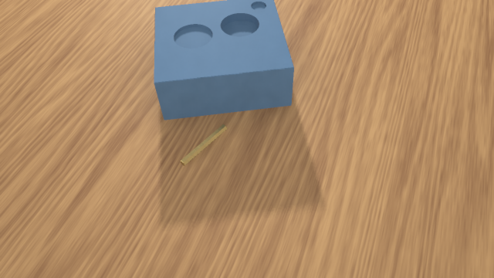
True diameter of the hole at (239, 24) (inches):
1.5 in
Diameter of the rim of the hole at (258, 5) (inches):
0.6 in
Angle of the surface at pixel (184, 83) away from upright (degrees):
1 degree
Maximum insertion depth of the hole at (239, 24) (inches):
0.3 in
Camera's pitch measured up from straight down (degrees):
39 degrees
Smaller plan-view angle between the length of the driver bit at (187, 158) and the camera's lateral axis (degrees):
49 degrees
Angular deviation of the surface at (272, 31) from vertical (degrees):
90 degrees
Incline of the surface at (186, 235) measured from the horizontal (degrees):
0 degrees
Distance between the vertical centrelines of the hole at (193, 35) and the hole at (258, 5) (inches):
3.1 in
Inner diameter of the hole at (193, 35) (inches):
1.5 in
